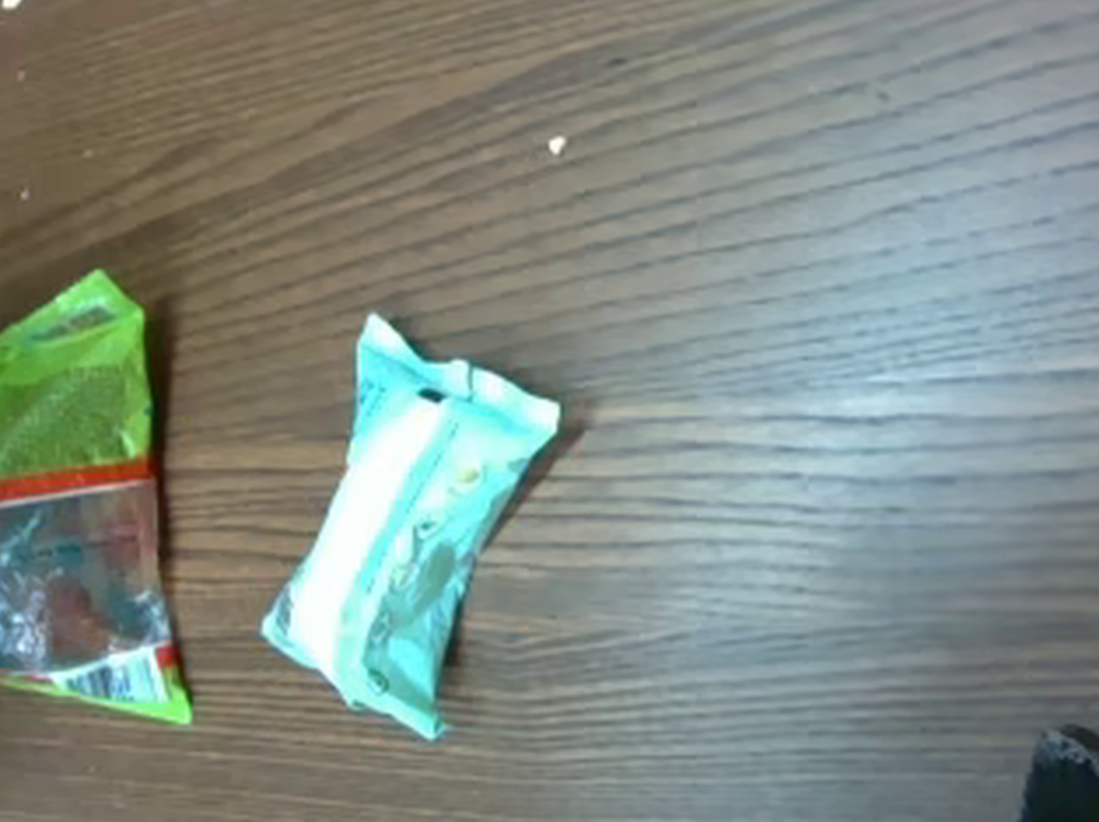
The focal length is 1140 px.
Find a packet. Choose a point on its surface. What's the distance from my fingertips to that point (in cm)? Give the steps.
Where the fingertips would meet: pixel (460, 785), depth ≈ 9.5 cm
Packet: pixel (453, 431), depth ≈ 35.7 cm
Ahead = object depth − fingertip depth = 35.7 − 9.5 = 26.2 cm
Right of the fingertips ≈ -0.3 cm
Down from the fingertips ≈ -1.5 cm
Total distance = √(ahead² + right² + down²) = √(26.2² + (-0.3)² + (-1.5)²) = 26.2 cm
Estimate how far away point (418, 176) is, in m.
0.41
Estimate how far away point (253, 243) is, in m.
0.44
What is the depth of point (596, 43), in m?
0.38
